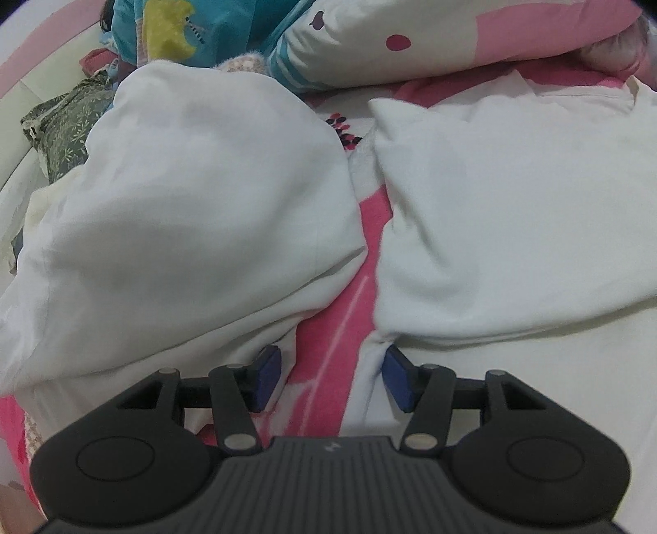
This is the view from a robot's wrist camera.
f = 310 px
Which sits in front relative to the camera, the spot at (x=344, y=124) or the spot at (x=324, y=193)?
the spot at (x=324, y=193)
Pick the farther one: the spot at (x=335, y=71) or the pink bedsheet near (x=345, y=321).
the spot at (x=335, y=71)
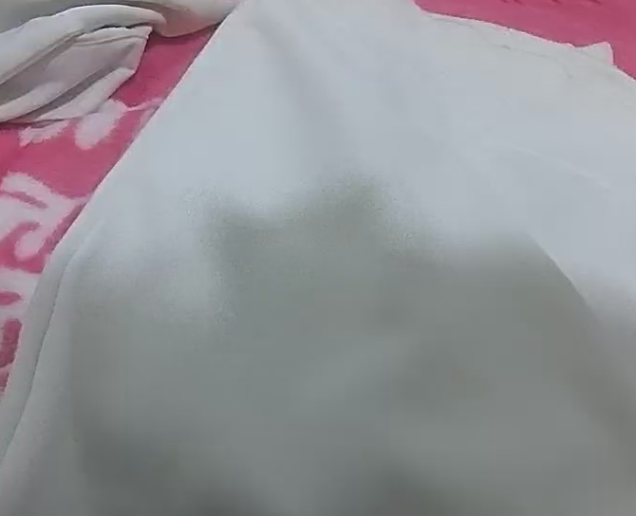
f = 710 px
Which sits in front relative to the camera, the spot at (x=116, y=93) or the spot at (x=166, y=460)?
the spot at (x=166, y=460)
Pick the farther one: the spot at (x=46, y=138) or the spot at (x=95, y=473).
the spot at (x=46, y=138)
